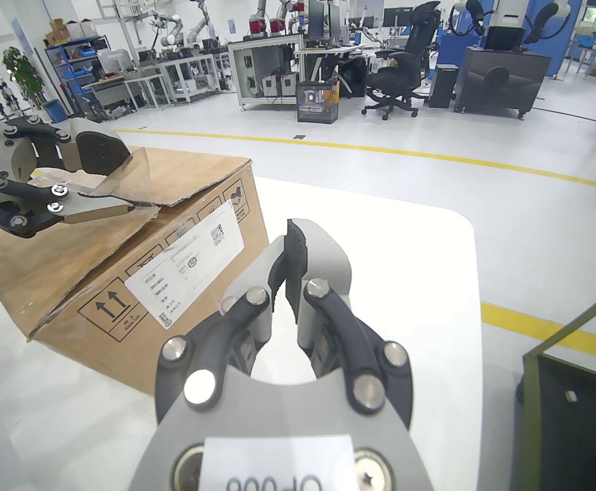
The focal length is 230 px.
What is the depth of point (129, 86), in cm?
415.8
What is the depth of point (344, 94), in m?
3.361
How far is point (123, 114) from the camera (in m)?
4.252
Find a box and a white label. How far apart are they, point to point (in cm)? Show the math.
Box: at (65, 292), depth ~ 13.8 cm
White label: at (170, 281), depth ~ 20.6 cm
Gap across the image ~ 3.5 cm
Depth gap = 20.6 - 13.8 = 6.8 cm
Straight-line distance = sqrt(gap across the image**2 + depth gap**2) = sqrt(3.5**2 + 6.8**2) = 7.6 cm
